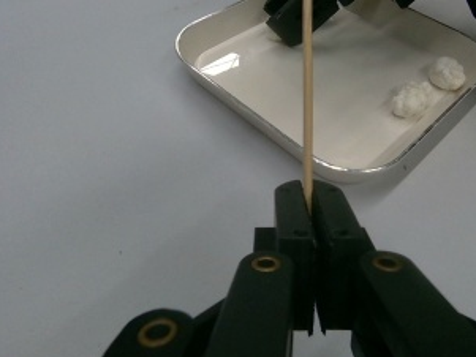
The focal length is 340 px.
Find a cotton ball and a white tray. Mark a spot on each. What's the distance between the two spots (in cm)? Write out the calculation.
Cotton ball: at (446, 70), depth ~ 20.8 cm
White tray: at (378, 43), depth ~ 23.9 cm
Offset across the image ~ 4.3 cm
Depth offset = 23.9 - 20.8 = 3.1 cm
Total distance = sqrt(offset across the image**2 + depth offset**2) = sqrt(4.3**2 + 3.1**2) = 5.3 cm
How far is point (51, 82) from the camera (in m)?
0.20
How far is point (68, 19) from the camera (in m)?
0.24
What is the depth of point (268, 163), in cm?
17.7
